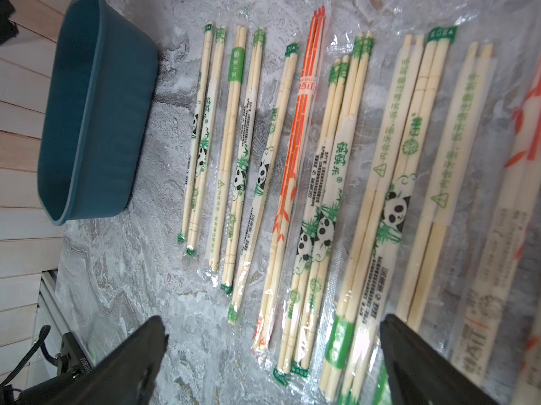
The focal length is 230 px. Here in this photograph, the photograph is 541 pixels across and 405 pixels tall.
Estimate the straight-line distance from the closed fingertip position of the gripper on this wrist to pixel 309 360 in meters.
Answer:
0.073

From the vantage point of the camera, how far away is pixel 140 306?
0.276 meters

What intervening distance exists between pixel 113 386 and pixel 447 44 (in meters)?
0.186

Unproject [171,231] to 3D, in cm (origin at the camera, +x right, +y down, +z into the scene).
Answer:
(-10.6, 2.9, 24.8)

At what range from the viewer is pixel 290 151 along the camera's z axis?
0.527ft

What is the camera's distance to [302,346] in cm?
14.9

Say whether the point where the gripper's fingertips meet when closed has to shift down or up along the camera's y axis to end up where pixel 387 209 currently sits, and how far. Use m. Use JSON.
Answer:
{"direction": "up", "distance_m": 0.046}

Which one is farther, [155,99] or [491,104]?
[155,99]

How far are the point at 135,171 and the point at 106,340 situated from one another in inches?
8.89

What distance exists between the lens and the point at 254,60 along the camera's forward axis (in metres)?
0.187

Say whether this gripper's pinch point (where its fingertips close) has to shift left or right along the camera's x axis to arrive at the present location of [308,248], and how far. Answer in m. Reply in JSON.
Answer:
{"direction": "right", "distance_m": 0.022}

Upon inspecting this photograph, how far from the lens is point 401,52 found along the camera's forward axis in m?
0.124

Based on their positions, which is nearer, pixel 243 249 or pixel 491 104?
pixel 491 104

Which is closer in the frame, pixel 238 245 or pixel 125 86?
pixel 238 245

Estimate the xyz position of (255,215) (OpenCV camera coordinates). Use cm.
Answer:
(-1.2, 0.9, 17.7)

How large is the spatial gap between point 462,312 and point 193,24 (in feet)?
1.045

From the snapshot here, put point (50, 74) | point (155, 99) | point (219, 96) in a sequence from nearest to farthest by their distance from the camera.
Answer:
point (219, 96)
point (155, 99)
point (50, 74)

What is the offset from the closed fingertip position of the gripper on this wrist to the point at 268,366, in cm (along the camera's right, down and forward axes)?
(-0.4, 6.3, 7.3)

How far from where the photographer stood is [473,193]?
0.106 m

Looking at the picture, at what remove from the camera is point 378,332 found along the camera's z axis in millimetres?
125

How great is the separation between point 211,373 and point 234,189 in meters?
0.151

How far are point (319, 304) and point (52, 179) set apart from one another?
0.399 meters

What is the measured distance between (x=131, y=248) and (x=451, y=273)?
0.327 metres

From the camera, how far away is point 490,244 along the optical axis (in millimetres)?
99

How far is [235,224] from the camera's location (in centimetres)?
19.1

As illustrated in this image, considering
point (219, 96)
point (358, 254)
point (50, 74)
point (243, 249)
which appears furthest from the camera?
point (50, 74)

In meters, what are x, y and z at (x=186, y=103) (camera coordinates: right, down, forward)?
(-0.091, -0.100, 0.246)
